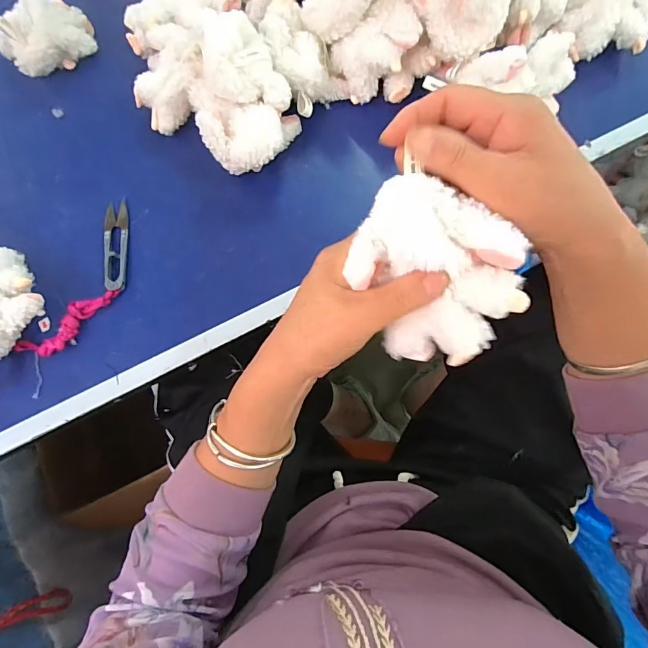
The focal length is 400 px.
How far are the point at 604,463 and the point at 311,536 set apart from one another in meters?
0.24

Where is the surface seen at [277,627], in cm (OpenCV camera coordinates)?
(-2.7, 17.7, 23.7)

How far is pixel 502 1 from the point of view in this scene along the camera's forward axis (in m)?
0.36

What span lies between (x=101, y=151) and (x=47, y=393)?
274mm

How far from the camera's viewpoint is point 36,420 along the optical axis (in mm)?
360

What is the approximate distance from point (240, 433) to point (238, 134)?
278 millimetres

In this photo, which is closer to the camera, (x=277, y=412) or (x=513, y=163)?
(x=513, y=163)

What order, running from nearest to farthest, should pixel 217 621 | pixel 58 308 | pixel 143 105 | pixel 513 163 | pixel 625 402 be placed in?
pixel 513 163 < pixel 625 402 < pixel 217 621 < pixel 58 308 < pixel 143 105

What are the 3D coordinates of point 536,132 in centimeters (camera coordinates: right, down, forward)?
(11.6, -10.5, 22.3)

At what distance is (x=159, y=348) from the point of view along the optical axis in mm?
381

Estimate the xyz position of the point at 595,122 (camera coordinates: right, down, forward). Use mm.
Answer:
(303, -226, 462)

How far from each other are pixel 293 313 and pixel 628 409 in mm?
224

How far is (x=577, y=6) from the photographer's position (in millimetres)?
444

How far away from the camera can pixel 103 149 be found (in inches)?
17.52

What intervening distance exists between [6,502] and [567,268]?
0.66m

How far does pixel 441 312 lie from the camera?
0.827 ft

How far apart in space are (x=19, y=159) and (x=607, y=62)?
0.67 metres

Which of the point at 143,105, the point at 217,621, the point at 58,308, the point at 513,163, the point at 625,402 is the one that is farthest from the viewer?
the point at 143,105

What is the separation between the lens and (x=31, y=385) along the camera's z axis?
1.200 ft

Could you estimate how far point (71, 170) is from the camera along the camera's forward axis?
432 millimetres

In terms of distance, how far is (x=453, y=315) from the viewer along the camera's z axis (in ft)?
0.82

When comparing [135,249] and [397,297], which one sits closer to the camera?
[397,297]
